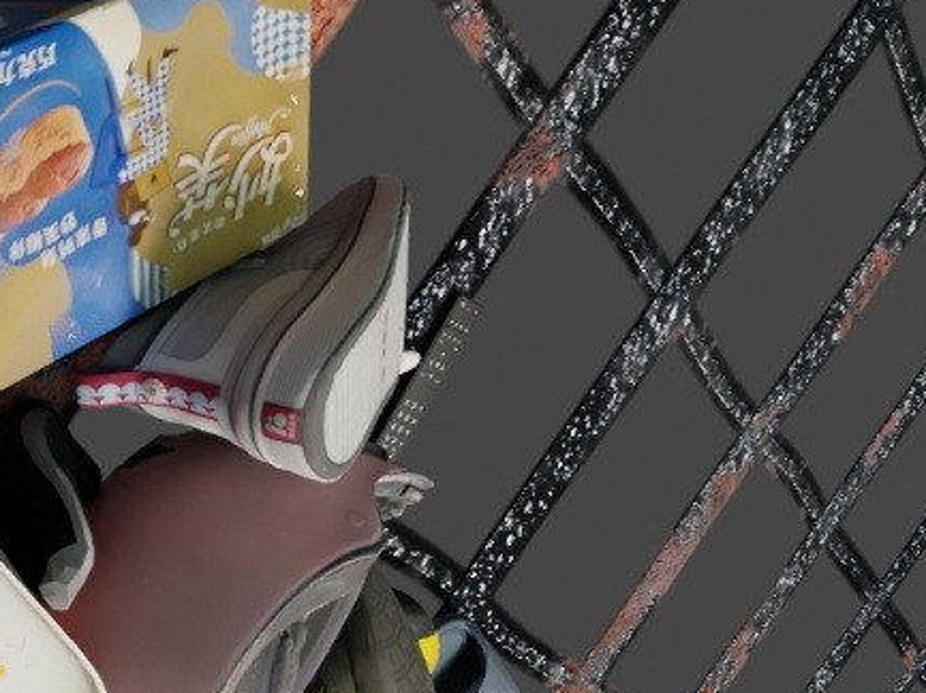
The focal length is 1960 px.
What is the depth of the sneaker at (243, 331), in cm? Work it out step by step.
Edge pixels: (78, 407), (409, 200)
True span across the line of sight: about 19.0 cm
Span in the image = sqrt((409 - 78)^2 + (407 - 200)^2) = 390 px
Distance = focal length * true span / span in the image = 1960 * 19.0 / 390 = 95.5 cm
